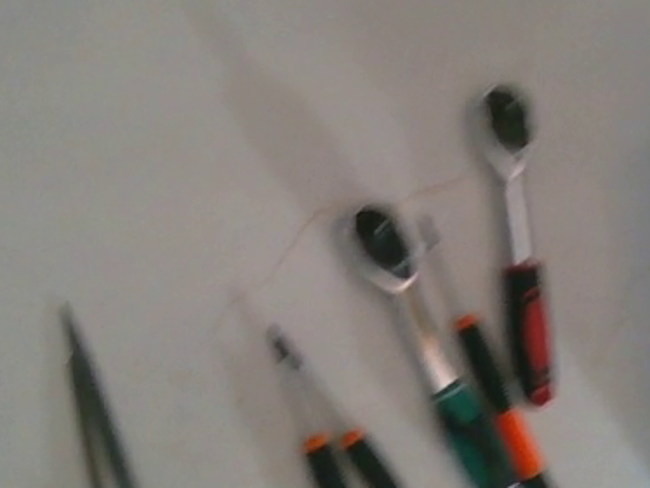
- Estimate how far from the lens the surface at <640, 259> is. Measure in m.
- around 0.328 m
- What's the straight distance from the surface at <179, 169> over to the surface at <522, 384>? Measure in m.
- around 0.176 m
- For this image, determine the depth of the surface at <298, 118>. Measure in m.
- around 0.307 m
